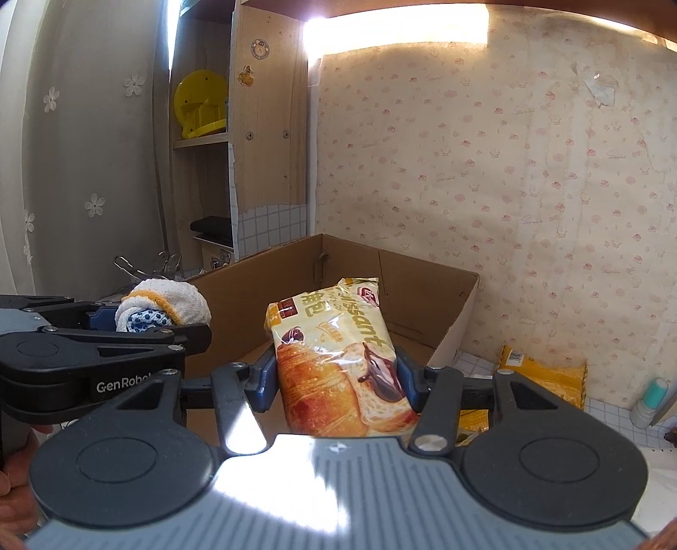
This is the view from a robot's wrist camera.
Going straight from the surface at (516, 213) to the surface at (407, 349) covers 8.3 in.
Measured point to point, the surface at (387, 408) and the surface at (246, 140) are 14.3 in apart.
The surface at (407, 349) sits 15.3 in from the camera.
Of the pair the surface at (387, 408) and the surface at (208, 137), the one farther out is the surface at (208, 137).
